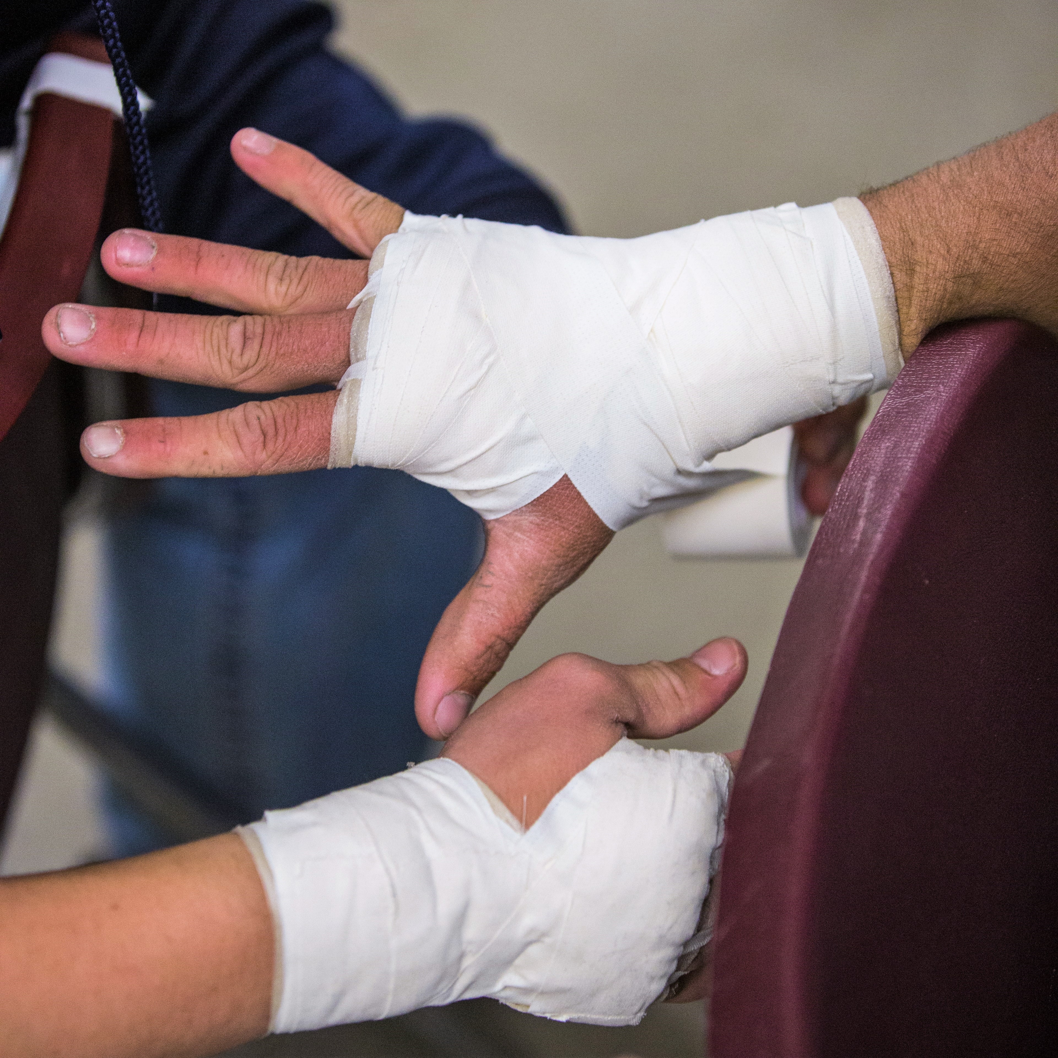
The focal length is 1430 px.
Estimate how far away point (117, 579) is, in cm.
58.2
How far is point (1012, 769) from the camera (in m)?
0.335
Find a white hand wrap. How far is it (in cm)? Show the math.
Position in the image: (609, 351)
Opposite edges: (343, 389), (893, 309)
Size in pixels = sqrt((893 - 343)**2 + (389 - 309)**2) = 556 px
Physical size ~ 15.7 cm
Depth = focal length * physical size / size in pixels = 1430 * 15.7 / 556 = 40.4 cm
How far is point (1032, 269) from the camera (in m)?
0.413
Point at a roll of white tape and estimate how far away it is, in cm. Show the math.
Position in the image: (747, 507)
Opposite edges: (677, 556), (802, 467)
Size in pixels = sqrt((802 - 677)**2 + (556 - 467)**2) = 153 px
Physical size ~ 5.1 cm
Depth = focal length * physical size / size in pixels = 1430 * 5.1 / 153 = 47.7 cm
